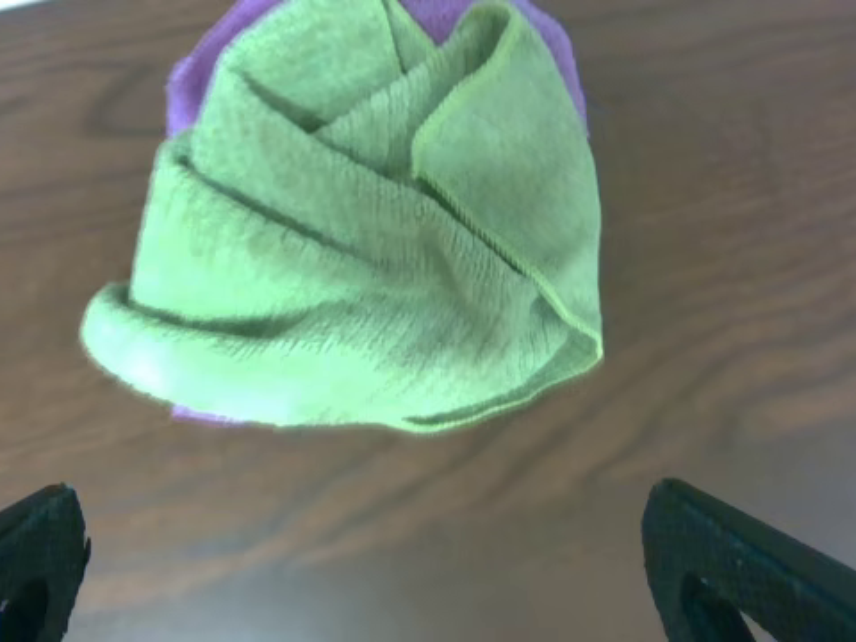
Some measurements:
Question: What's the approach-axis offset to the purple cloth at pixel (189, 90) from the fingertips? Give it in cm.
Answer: 19.0 centimetres.

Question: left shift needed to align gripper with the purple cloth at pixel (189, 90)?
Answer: Yes.

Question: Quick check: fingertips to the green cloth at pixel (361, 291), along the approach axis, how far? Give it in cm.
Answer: 14.3 centimetres.

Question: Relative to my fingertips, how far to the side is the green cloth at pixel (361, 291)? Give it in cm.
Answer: 0.2 centimetres to the right.

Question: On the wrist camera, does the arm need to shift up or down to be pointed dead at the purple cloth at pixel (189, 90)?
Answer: Up.

